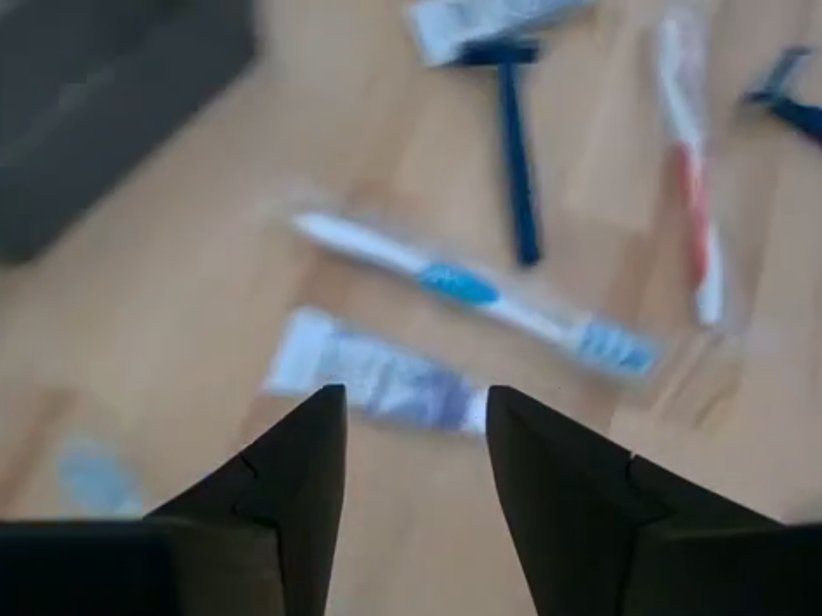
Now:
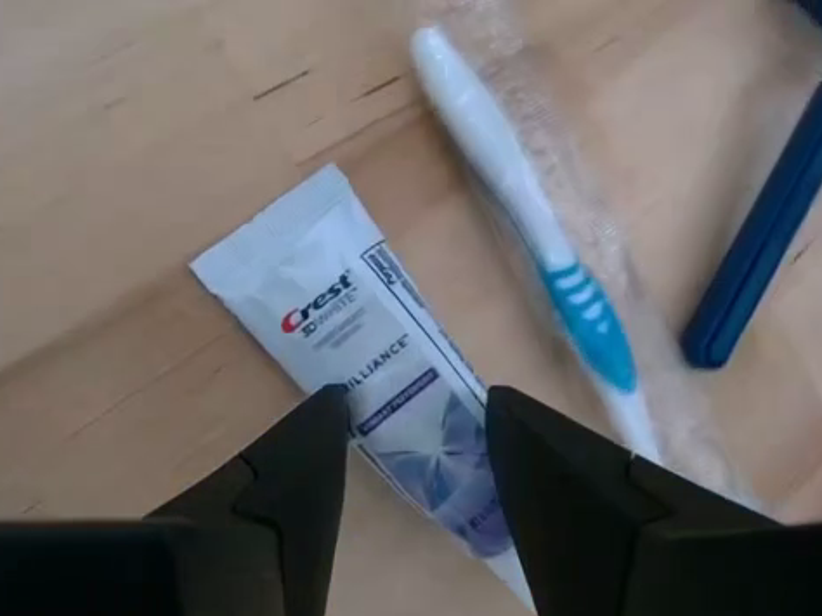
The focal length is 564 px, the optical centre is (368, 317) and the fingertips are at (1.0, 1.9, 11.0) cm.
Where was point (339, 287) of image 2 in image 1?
[328, 355]
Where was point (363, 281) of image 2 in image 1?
[339, 345]
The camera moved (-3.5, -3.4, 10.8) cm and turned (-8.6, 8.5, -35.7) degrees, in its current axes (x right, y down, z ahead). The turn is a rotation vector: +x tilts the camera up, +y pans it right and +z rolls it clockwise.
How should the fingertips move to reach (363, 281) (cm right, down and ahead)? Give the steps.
Same point in image 1: (339, 345)
Lens distortion: small
With the camera's turn undone = (339, 345) rotated by (8.6, -8.5, 35.7) degrees = (273, 217)
Disparity in x = 273 - 363 = -90 px
Pixels from centre = 273 - 368 = -95 px
Depth = (focal length * move right - pixels from centre * move ahead) / disparity = (564 * (-3.5) - (-95) * 10.8) / (-90) = (-1974 - (-1026)) / (-90) = -948 / (-90) = 10.5 cm
Right of the camera = (x - centre x) * depth / focal length = (363 - 368) * 10.5 / 564 = -0.1 cm
Down from the camera = (y - centre y) * depth / focal length = (281 - 317) * 10.5 / 564 = -0.7 cm
Offset = (right, down, depth) - fingertips = (-0.1, -0.7, 10.5) - (1.0, 1.9, 11.0) = (-1.1, -2.6, -0.5) cm
Between the fingers? no
